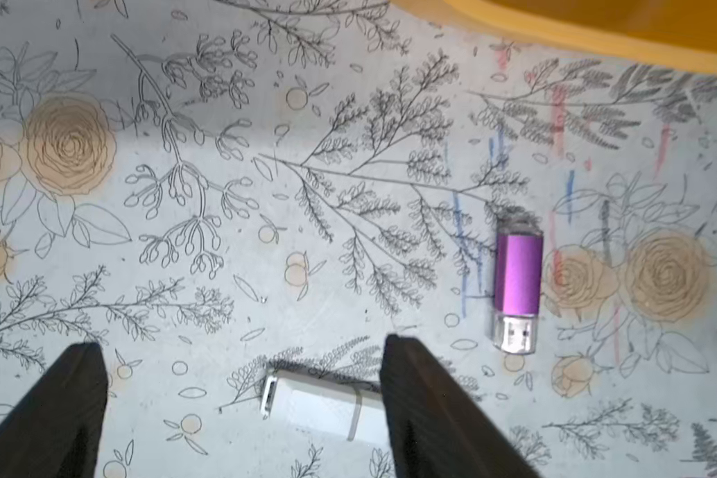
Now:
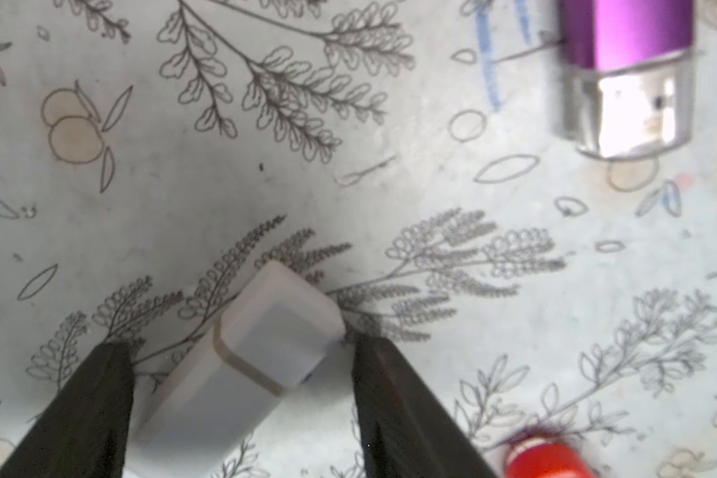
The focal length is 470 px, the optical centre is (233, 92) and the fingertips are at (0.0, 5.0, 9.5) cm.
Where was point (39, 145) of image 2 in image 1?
[280, 272]
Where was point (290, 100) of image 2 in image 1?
[385, 286]
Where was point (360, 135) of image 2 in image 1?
[409, 310]
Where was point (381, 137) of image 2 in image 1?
[417, 313]
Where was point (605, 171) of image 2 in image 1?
[503, 358]
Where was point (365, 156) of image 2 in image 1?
[409, 320]
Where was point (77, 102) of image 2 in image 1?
[302, 259]
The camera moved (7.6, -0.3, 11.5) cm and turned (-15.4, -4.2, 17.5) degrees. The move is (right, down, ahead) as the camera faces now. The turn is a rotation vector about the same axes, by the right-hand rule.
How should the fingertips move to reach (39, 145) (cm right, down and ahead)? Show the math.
In image 1: (280, 272)
Lens distortion: small
Corrected for the turn = (280, 272) rotated by (15.4, 4.2, -17.5) degrees = (342, 115)
Parallax in x = 342 − 39 = 303 px
Pixels from centre = 342 − 233 = 109 px
Depth = (focal length × move right − pixels from centre × move ahead) / parallax = (470 × 7.6 − 109 × 11.5) / 303 = (3572 − 1253.5) / 303 = 2318.5 / 303 = 7.7 cm
Right of the camera = (x − centre x) × depth / focal length = (39 − 233) × 7.7 / 470 = -3.2 cm
Down from the camera = (y − centre y) × depth / focal length = (145 − 92) × 7.7 / 470 = 0.9 cm
From the fingertips = (right, down, depth) − fingertips = (-3.2, 0.9, 7.7) − (0.0, 5.0, 9.5) = (-3.2, -4.1, -1.8) cm
Between the fingers? no
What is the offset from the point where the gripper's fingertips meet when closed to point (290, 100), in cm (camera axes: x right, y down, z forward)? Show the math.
In image 1: (385, 286)
Lens distortion: small
Corrected for the turn = (385, 286) rotated by (15.4, 4.2, -17.5) degrees = (445, 98)
Parallax in x = 445 − 290 = 155 px
Pixels from centre = 445 − 233 = 212 px
Depth = (focal length × move right − pixels from centre × move ahead) / parallax = (470 × 7.6 − 212 × 11.5) / 155 = (3572 − 2438) / 155 = 1134 / 155 = 7.3 cm
Right of the camera = (x − centre x) × depth / focal length = (290 − 233) × 7.3 / 470 = 0.9 cm
Down from the camera = (y − centre y) × depth / focal length = (100 − 92) × 7.3 / 470 = 0.1 cm
From the fingertips = (right, down, depth) − fingertips = (0.9, 0.1, 7.3) − (0.0, 5.0, 9.5) = (0.9, -4.9, -2.2) cm
Between the fingers? no
